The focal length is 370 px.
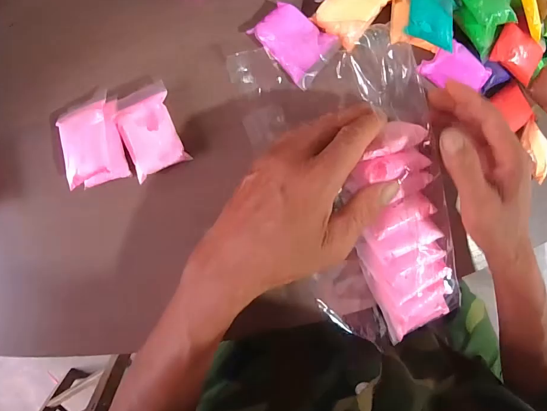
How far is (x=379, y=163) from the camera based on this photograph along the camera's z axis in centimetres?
28.3

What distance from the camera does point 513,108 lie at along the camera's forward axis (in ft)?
1.00

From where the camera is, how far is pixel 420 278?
1.006 ft

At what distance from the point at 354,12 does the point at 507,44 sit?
0.16 m

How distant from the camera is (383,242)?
0.970ft

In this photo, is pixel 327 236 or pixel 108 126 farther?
pixel 108 126

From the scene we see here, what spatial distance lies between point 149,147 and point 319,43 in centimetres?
16.6

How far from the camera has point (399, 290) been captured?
306mm

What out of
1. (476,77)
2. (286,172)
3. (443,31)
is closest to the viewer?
(286,172)

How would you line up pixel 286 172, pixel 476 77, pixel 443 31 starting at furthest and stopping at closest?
pixel 476 77, pixel 443 31, pixel 286 172

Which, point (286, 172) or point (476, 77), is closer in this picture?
point (286, 172)

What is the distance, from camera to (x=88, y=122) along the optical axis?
0.878 ft

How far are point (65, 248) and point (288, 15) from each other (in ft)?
0.98

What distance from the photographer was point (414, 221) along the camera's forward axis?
29.5 centimetres

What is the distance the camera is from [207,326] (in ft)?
0.83

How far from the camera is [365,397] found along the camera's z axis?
26.2 centimetres

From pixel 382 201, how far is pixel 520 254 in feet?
0.44

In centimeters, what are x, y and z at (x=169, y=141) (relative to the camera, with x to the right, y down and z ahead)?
(-8.7, -5.1, 29.1)

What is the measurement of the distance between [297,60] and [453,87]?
0.13 m

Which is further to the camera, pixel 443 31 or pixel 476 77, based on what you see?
pixel 476 77

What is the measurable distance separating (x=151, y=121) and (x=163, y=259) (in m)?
0.12

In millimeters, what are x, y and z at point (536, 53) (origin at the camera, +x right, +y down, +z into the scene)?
(261, -146, 272)

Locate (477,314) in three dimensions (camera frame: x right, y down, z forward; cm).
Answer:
(26.2, 15.1, 41.2)
